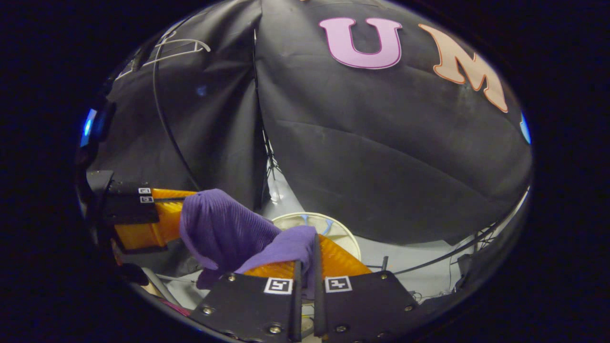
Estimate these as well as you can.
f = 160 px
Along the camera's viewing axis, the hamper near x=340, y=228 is 482 millimeters out.
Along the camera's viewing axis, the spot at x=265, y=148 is 780 millimeters out.
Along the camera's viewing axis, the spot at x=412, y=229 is 600 millimeters out.
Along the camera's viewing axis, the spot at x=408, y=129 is 380 millimeters out.
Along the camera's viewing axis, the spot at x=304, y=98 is 508 millimeters out.
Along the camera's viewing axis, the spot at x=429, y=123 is 327 millimeters out.
